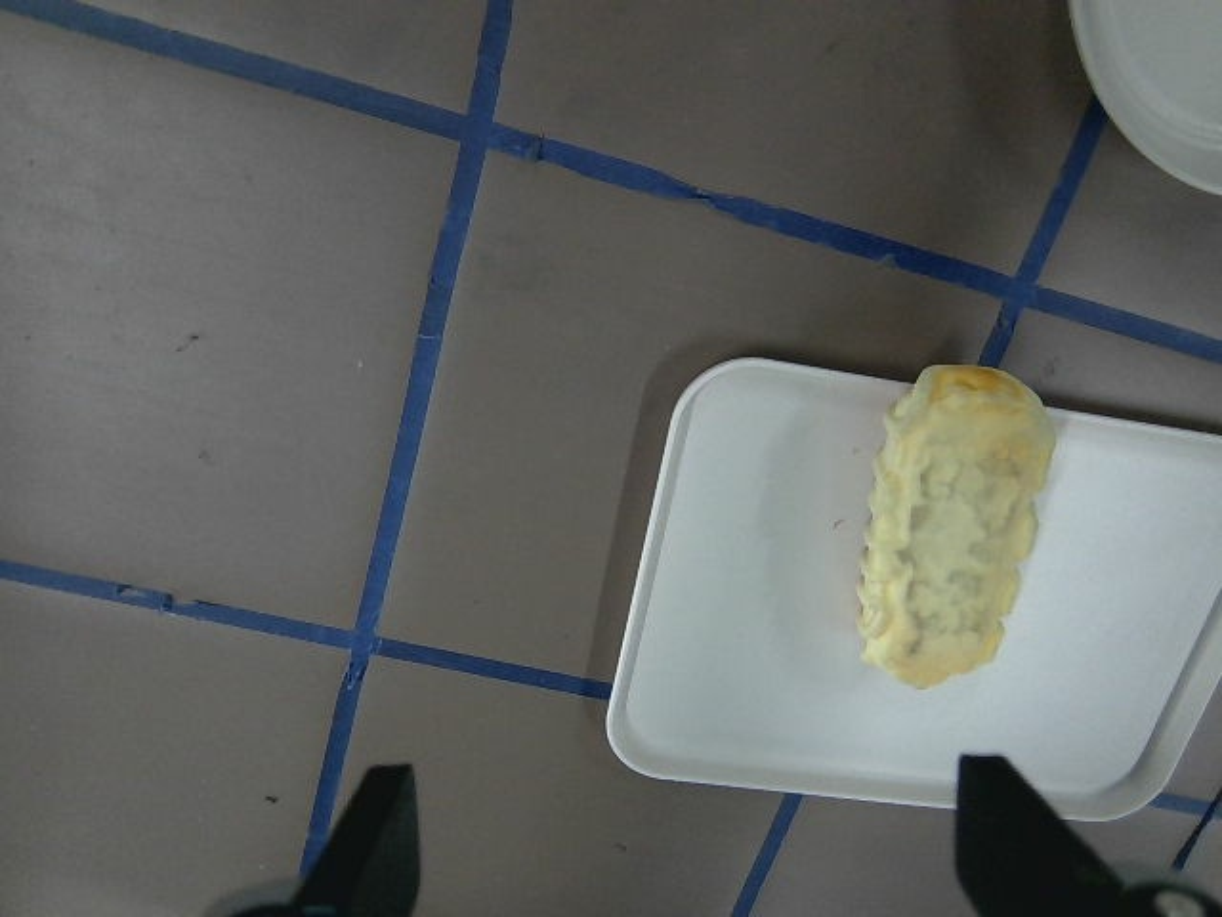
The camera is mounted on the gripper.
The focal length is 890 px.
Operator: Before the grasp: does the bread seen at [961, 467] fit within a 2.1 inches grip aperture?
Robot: No.
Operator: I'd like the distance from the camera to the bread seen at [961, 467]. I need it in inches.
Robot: Approximately 13.8 inches.
